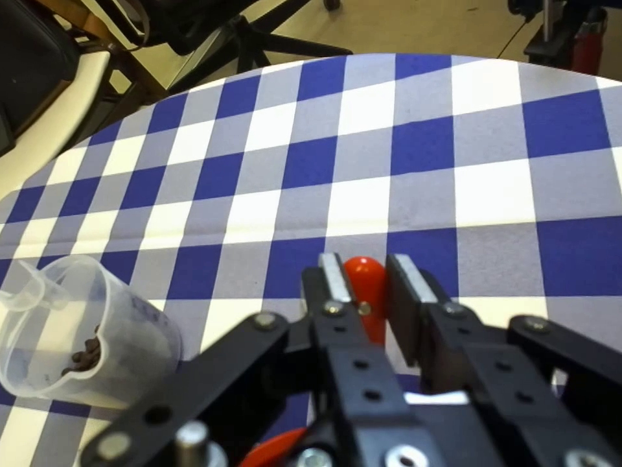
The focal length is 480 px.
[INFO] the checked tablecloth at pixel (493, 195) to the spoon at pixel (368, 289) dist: 15.8 cm
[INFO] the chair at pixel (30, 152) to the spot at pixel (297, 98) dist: 75.5 cm
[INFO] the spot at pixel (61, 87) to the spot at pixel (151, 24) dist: 35.2 cm
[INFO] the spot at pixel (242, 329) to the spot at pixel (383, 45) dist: 152.4 cm
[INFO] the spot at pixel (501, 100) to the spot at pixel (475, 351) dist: 25.9 cm
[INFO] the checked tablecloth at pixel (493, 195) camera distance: 29.1 cm
